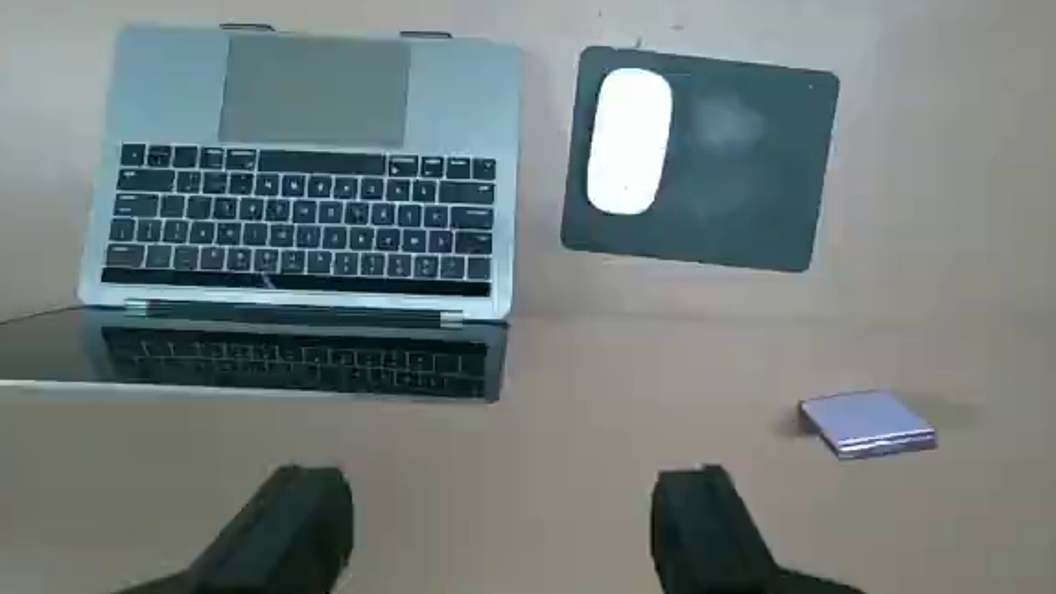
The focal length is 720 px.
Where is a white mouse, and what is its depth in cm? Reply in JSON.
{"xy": [631, 124], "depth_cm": 54.6}
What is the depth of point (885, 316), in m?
0.599
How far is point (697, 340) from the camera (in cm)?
60.2
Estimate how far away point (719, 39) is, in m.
0.561
